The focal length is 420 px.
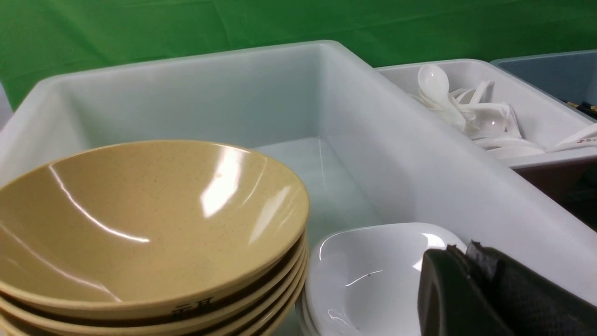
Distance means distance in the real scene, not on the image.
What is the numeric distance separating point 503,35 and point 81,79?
629mm

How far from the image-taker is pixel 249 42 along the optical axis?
62.4cm

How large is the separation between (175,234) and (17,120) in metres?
0.22

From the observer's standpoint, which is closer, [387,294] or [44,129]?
[387,294]

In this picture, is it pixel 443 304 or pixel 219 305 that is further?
pixel 219 305

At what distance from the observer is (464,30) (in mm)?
663

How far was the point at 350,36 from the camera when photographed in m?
0.64

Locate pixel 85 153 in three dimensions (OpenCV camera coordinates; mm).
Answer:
(-192, -18, 377)

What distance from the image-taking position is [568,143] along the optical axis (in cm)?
45.4

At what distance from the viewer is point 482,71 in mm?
632

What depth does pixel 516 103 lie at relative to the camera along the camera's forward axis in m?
0.56

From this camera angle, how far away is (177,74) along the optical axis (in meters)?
0.57

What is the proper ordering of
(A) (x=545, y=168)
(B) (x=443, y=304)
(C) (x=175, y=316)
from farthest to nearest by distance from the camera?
(A) (x=545, y=168), (C) (x=175, y=316), (B) (x=443, y=304)

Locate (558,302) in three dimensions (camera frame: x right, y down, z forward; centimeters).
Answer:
(5.2, 2.6, 8.6)

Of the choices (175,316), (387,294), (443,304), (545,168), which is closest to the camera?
(443,304)

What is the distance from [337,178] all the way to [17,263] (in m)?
0.38

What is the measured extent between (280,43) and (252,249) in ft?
1.28

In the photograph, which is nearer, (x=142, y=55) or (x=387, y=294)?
(x=387, y=294)

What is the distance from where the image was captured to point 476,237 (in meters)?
0.33

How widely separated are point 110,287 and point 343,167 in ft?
1.14

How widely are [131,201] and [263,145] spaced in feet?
0.96

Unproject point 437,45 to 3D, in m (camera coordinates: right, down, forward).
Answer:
(0.218, -0.203, 0.670)

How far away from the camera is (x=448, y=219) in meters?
0.36
